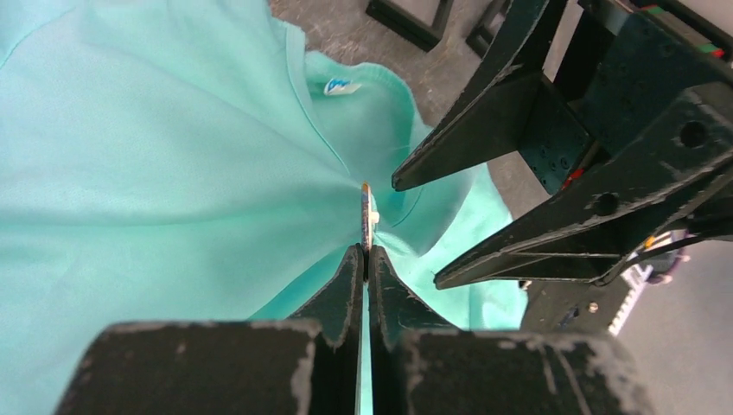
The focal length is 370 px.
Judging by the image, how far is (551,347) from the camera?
0.032 m

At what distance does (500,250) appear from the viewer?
0.155 m

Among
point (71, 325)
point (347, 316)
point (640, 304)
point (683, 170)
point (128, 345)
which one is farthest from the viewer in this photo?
point (640, 304)

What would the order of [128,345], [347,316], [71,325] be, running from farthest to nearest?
[71,325]
[347,316]
[128,345]

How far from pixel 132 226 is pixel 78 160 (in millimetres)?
44

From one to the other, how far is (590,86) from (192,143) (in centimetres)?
20.5

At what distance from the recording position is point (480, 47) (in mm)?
367

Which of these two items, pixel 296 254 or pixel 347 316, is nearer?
pixel 347 316

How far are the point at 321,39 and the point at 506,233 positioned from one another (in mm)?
234

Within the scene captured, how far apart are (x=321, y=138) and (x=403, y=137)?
0.094m

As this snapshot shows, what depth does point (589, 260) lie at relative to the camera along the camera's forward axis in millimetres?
178

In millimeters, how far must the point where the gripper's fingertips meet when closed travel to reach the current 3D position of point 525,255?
72

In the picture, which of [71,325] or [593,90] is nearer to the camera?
[593,90]

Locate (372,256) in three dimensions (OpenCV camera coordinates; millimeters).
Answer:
(0, 17, 130)

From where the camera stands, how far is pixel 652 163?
11.9 cm

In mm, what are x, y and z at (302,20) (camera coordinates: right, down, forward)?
(-57, -153, 301)

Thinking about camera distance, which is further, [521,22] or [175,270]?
[175,270]

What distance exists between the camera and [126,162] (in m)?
0.205

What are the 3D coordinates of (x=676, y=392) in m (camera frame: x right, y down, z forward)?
(0.350, 0.213, 0.427)

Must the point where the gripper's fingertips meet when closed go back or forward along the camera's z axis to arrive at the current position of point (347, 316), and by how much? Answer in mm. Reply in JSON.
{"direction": "back", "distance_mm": 69}

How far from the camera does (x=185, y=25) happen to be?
0.235m

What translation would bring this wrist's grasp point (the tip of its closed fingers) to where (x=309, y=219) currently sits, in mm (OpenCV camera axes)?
(-36, -12, 78)

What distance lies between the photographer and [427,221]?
241 mm

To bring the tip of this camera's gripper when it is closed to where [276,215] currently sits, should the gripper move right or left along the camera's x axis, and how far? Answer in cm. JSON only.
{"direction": "left", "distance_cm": 5.6}

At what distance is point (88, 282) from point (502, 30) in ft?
0.821

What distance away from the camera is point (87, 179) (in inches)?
7.81

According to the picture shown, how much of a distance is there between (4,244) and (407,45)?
31.6 cm
